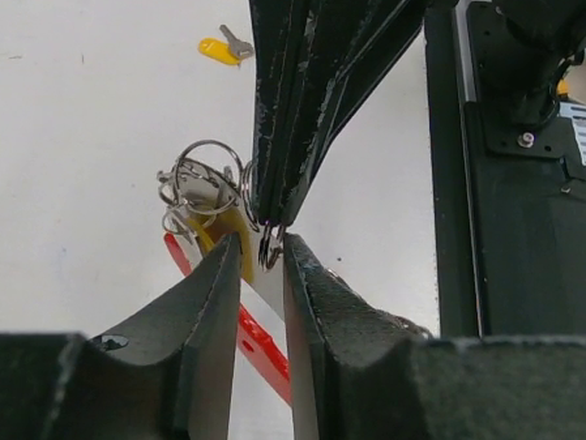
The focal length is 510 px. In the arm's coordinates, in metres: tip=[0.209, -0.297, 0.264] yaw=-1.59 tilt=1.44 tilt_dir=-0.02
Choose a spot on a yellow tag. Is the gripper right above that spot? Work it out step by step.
Yellow tag: at (212, 47)
Spot straight below the gripper: (253, 397)
Gap right in the picture: about -0.048 m
Gap up in the picture: about 0.333 m
Picture right, in the arm's axes = (cos(yaw), sin(yaw)) = (cos(-1.59), sin(-1.59)) = (-0.019, -1.000)
Picture up, in the arm's axes = (-sin(yaw), cos(yaw)) = (1.000, -0.019)
Move = gap right * picture right + gap up * picture up = -0.048 * (-0.019, -1.000) + 0.333 * (1.000, -0.019) = (0.334, 0.042) m
Goal = tip + move = (0.209, -0.297) + (0.334, 0.042) = (0.543, -0.255) m
Length of the move = sqrt(0.334^2 + 0.042^2) = 0.337 m
Lined up (within 0.02 m)? 0.337 >= 0.02, so no
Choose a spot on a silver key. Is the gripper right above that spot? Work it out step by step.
Silver key: at (240, 48)
Spot straight below the gripper: (253, 397)
Gap right in the picture: about -0.019 m
Gap up in the picture: about 0.332 m
Picture right, in the arm's axes = (cos(yaw), sin(yaw)) = (cos(-1.59), sin(-1.59)) = (-0.019, -1.000)
Picture up, in the arm's axes = (-sin(yaw), cos(yaw)) = (1.000, -0.019)
Move = gap right * picture right + gap up * picture up = -0.019 * (-0.019, -1.000) + 0.332 * (1.000, -0.019) = (0.332, 0.013) m
Goal = tip + move = (0.209, -0.297) + (0.332, 0.013) = (0.541, -0.284) m
Length of the move = sqrt(0.332^2 + 0.013^2) = 0.332 m
Lined up (within 0.02 m)? 0.332 >= 0.02, so no
